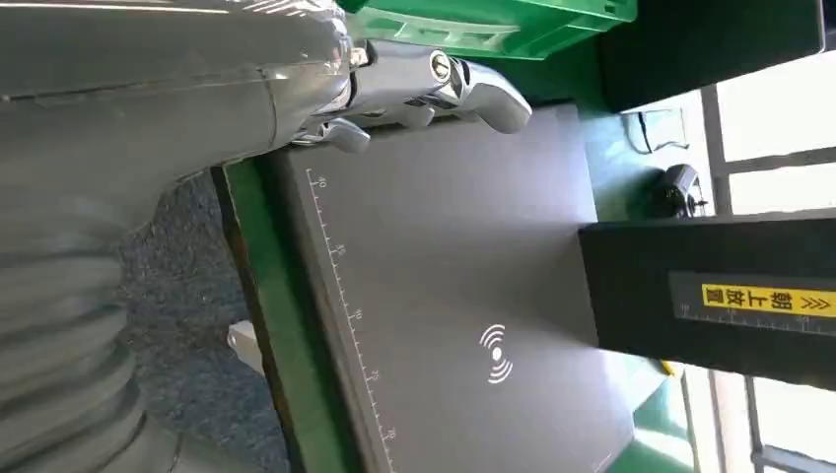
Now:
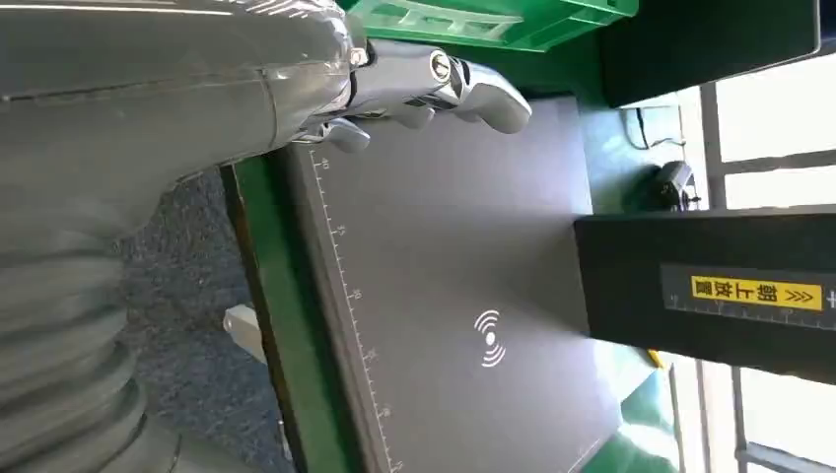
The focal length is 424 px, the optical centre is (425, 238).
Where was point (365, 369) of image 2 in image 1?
[368, 390]
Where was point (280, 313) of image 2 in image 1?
[280, 336]
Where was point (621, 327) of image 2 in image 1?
[631, 337]
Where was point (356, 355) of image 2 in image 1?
[359, 376]
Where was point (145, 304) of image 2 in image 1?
[149, 322]
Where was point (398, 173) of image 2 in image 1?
[398, 189]
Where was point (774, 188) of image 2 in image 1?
[779, 187]
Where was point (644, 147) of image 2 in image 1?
[647, 151]
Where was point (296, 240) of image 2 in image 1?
[294, 261]
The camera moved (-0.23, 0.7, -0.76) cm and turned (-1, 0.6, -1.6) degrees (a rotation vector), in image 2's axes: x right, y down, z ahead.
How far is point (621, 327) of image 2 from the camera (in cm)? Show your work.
In image 1: (631, 337)
Lens distortion: small
Corrected for the turn = (631, 337) rotated by (1, -0.6, 1.6) degrees = (622, 334)
Parallax in y = 334 - 327 = 7 px, too small to triangulate
Estimated depth ~ 49.2 cm
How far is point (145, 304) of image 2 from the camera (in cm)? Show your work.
In image 1: (149, 322)
Lens distortion: small
Corrected for the turn = (149, 322) rotated by (1, -0.6, 1.6) degrees = (141, 307)
Parallax in x = 141 - 145 = -4 px, too small to triangulate
Estimated depth ~ 87.0 cm
